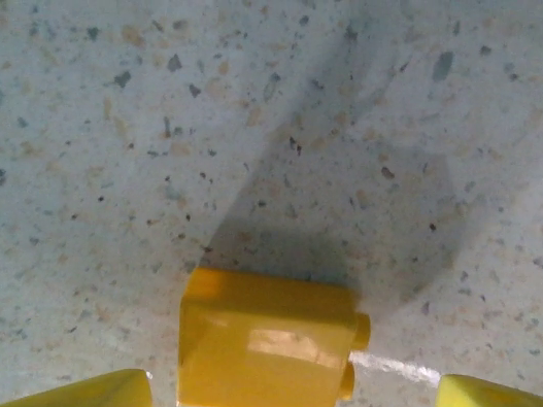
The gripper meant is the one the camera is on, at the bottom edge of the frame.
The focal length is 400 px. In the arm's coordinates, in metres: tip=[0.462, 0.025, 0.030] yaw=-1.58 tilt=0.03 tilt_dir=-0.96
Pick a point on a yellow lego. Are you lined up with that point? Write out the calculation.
Yellow lego: pixel (267, 345)
Going straight down, the gripper lands at: (291, 386)
Error right in the picture: about -0.005 m
Error up in the picture: about 0.013 m
Picture right, in the arm's axes = (cos(yaw), sin(yaw)) = (cos(-1.58), sin(-1.58)) = (-0.009, -1.000)
Picture up, in the arm's axes = (-sin(yaw), cos(yaw)) = (1.000, -0.009)
Move = error right * picture right + error up * picture up = -0.005 * (-0.009, -1.000) + 0.013 * (1.000, -0.009) = (0.013, 0.005) m
Target = tip + move = (0.462, 0.025) + (0.013, 0.005) = (0.475, 0.030) m
Length of the move = sqrt(0.013^2 + 0.005^2) = 0.014 m
Lined up (within 0.02 m)? 0.014 < 0.02, so yes
